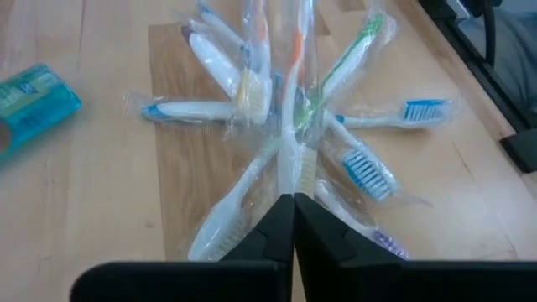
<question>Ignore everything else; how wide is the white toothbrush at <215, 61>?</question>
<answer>roughly 1.3 centimeters</answer>
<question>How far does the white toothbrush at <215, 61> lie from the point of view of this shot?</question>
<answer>roughly 15.6 centimeters</answer>
